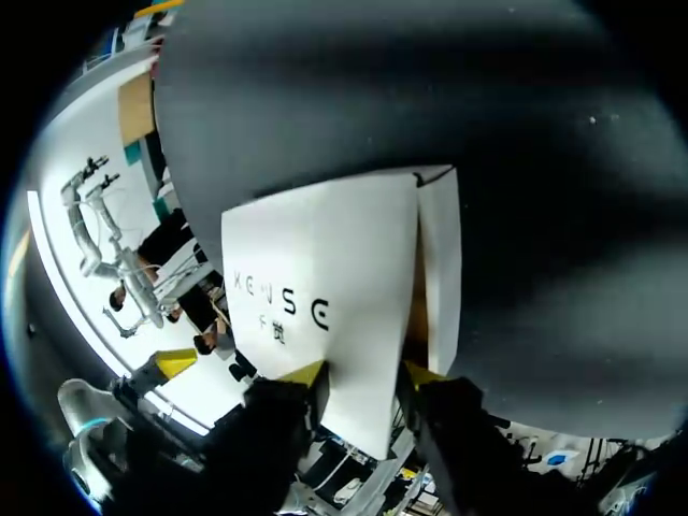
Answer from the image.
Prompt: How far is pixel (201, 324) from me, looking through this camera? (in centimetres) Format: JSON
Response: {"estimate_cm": 157.6}

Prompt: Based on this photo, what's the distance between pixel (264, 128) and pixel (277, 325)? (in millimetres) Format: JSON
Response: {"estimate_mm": 153}

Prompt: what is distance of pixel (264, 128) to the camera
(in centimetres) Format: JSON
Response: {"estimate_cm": 14.3}

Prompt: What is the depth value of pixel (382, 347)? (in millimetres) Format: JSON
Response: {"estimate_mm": 88}

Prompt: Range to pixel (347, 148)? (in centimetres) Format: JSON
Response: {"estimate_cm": 11.8}

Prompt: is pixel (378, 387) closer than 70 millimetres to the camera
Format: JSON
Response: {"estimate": false}

